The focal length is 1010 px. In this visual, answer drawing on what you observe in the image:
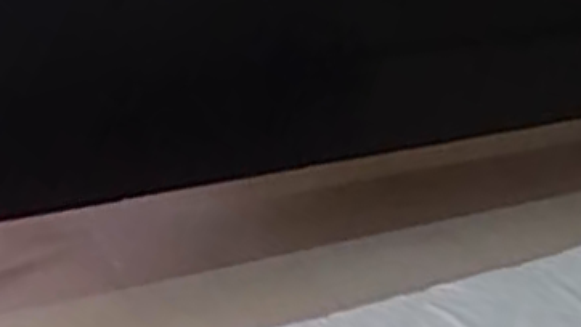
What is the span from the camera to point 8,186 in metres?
1.854

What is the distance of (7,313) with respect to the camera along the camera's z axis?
7.044 feet

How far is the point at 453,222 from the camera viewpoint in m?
2.880

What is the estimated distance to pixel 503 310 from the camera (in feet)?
3.720

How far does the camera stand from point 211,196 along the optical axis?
2.440 m

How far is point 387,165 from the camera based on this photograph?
2382 mm

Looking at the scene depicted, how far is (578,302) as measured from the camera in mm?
1173

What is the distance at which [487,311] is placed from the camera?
1.131m

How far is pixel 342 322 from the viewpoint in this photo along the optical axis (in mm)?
1110
